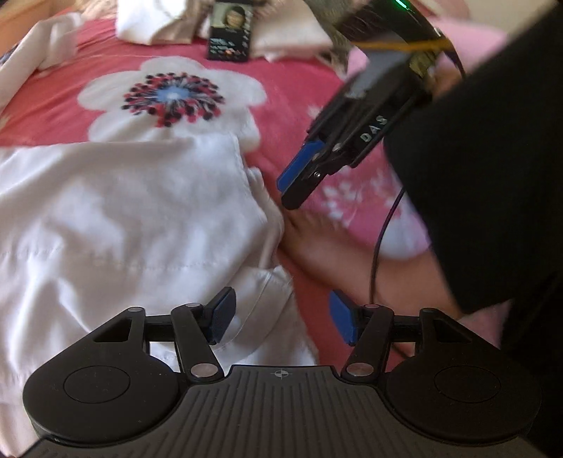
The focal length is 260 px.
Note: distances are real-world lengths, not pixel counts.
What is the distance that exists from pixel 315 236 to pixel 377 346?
8.30 inches

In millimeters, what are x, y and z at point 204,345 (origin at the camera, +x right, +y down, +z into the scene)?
(-25, 36, 74)

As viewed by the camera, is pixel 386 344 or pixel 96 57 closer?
pixel 386 344

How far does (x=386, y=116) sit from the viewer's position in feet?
0.529

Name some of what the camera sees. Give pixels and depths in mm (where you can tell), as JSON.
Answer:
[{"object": "red blanket", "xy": [45, 117]}, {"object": "white garment", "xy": [134, 218], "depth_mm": 182}, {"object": "dark sleeve", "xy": [492, 175]}, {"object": "phone", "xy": [229, 30], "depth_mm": 355}]

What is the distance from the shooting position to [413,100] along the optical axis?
0.497 feet

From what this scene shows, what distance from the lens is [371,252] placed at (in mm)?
288

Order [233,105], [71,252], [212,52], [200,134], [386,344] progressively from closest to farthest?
[386,344], [71,252], [200,134], [233,105], [212,52]

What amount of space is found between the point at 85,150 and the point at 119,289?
12.3 centimetres

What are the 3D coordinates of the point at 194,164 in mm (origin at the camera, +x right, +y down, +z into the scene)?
(-85, -62, 235)

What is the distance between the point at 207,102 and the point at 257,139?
82 mm

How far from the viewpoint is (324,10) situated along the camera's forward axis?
490mm

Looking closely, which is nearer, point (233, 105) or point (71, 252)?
point (71, 252)

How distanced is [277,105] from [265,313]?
0.927 feet

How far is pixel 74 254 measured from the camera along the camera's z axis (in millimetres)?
141

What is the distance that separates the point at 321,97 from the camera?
0.404 m

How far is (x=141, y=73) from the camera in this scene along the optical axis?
28.1 cm

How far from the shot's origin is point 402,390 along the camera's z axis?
0.048 metres
